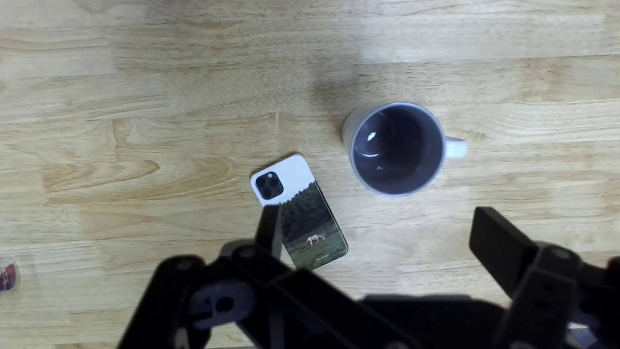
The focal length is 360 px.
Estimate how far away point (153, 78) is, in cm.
41.0
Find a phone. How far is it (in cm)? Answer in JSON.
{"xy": [310, 218], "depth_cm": 44.9}
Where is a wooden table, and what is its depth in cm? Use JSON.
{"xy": [145, 92], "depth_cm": 41.4}
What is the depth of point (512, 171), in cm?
45.0
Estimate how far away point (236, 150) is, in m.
0.434
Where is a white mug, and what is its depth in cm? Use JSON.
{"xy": [397, 149], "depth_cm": 42.0}
